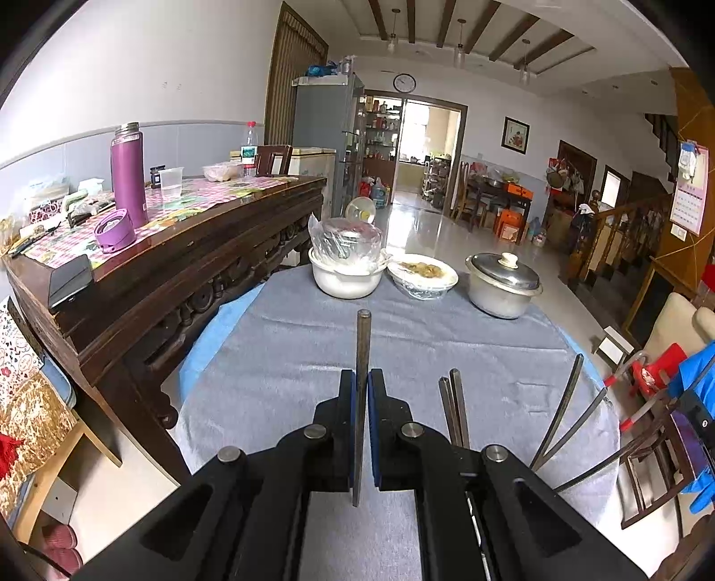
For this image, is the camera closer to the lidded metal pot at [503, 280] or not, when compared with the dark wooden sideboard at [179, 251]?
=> no
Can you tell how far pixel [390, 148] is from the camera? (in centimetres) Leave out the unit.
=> 412.9
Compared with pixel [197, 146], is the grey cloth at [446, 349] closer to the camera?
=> yes
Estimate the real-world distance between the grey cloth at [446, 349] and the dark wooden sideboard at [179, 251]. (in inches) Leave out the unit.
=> 19.8
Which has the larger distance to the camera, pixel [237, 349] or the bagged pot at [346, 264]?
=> bagged pot at [346, 264]
